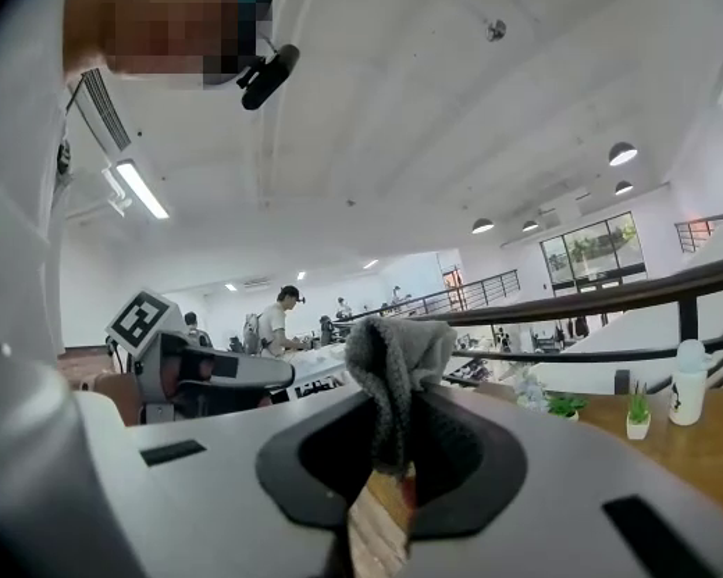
**Question:** Say which is nearer to the lens: the spot at pixel (306,138) or the grey cloth at (395,357).
**Answer:** the grey cloth at (395,357)

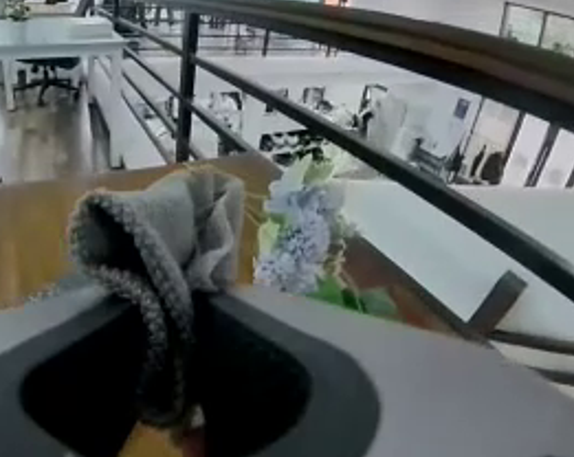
**Question:** Say which is nearer to the lens: the spot at pixel (265,264) or the spot at pixel (150,341).
**Answer:** the spot at pixel (150,341)

